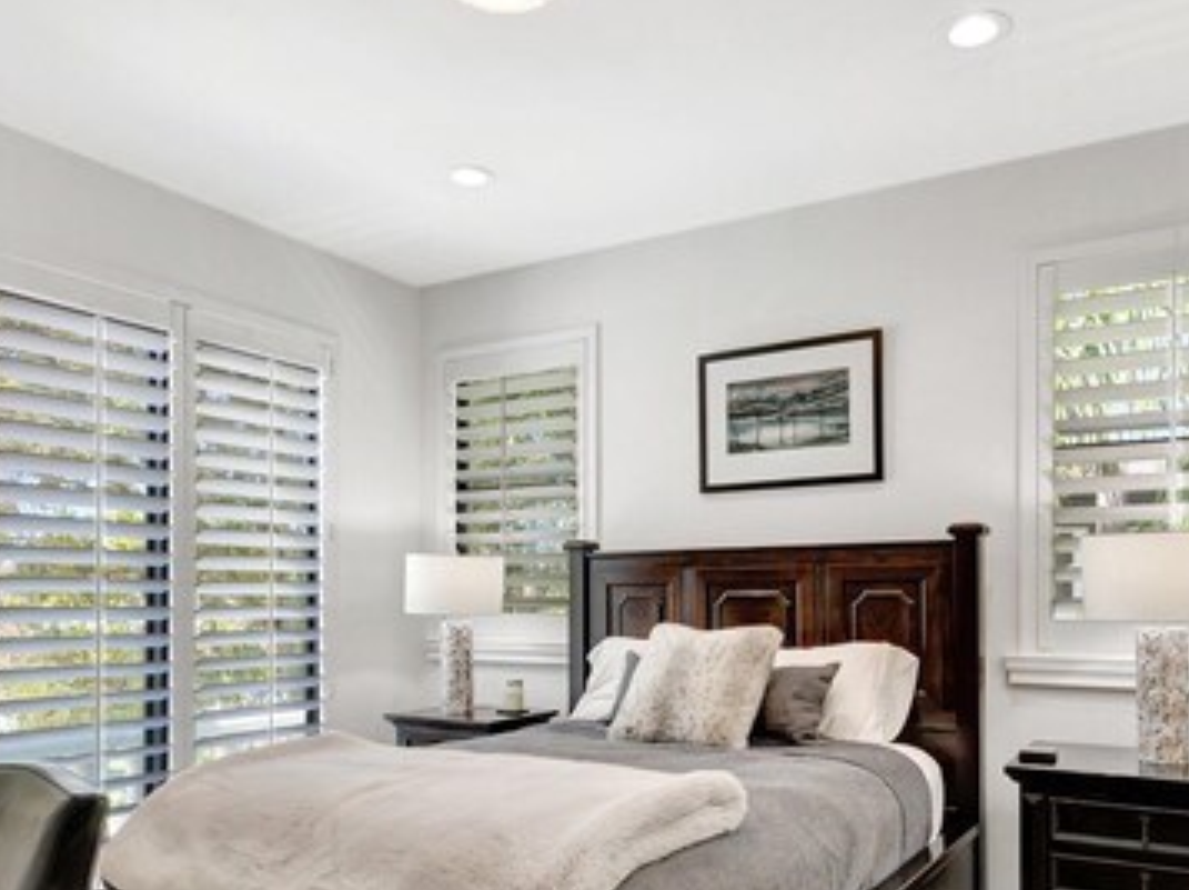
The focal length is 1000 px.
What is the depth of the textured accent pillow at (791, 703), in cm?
329.5
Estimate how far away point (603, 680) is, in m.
3.868
